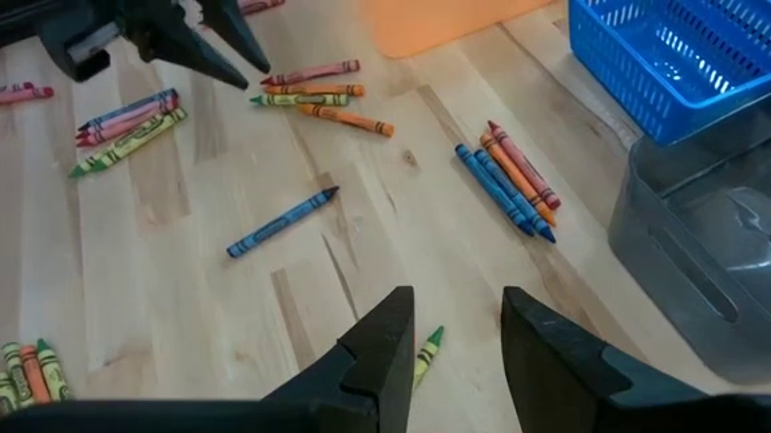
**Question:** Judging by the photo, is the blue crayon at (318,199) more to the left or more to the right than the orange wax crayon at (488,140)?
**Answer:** left

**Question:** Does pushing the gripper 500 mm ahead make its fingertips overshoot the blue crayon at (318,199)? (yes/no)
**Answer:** yes

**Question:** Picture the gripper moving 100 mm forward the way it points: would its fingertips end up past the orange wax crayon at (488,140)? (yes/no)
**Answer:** no

